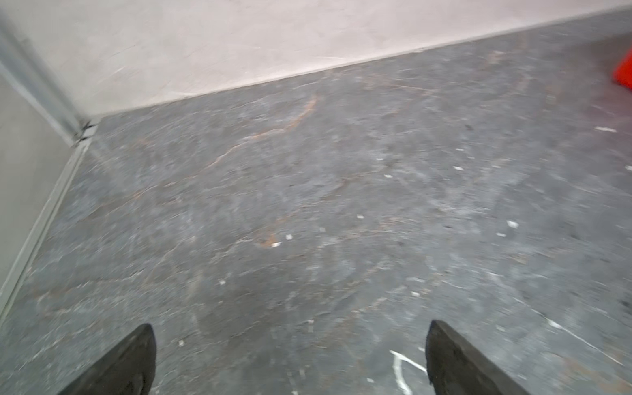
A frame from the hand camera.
[request] Checking: how far is the spot at pixel [414, 176] from my camera right now, in meters? No need to be exact.
[reply] 0.30
[request] Tell me: the spot at pixel [185, 85] or the spot at pixel [554, 287], which is nearer the camera?
[reply] spot at pixel [554, 287]
[request] What's the distance to the spot at pixel [135, 286] from the camera position, in meters? No need to be exact.
[reply] 0.25
[request] Which of the two, the spot at pixel [516, 89] or the spot at pixel [189, 320], is further from the camera?
[reply] spot at pixel [516, 89]
[request] distance from camera to the spot at pixel [13, 183], in meters? No need to be exact.
[reply] 0.33
